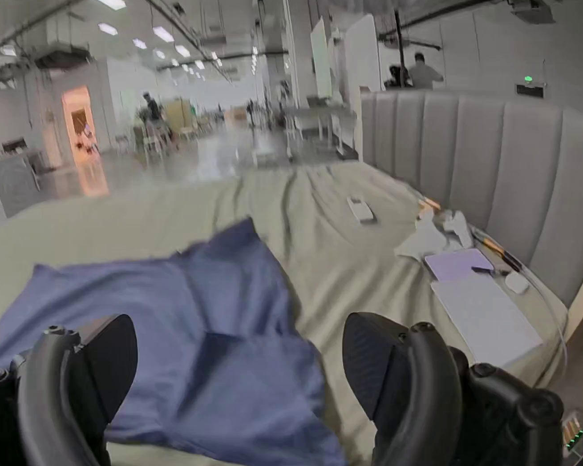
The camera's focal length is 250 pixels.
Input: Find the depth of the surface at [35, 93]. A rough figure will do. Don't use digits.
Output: three hundred seventy-three centimetres
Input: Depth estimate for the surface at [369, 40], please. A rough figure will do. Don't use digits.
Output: two hundred twenty-three centimetres
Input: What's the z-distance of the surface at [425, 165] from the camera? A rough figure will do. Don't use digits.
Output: seventy-seven centimetres
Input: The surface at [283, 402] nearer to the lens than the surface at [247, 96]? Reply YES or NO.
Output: YES
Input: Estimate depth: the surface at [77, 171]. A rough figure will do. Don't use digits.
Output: four hundred thirty-five centimetres
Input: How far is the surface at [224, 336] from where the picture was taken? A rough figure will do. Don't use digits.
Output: thirty-three centimetres
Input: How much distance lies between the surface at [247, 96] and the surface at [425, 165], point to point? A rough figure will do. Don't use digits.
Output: seven hundred sixty centimetres
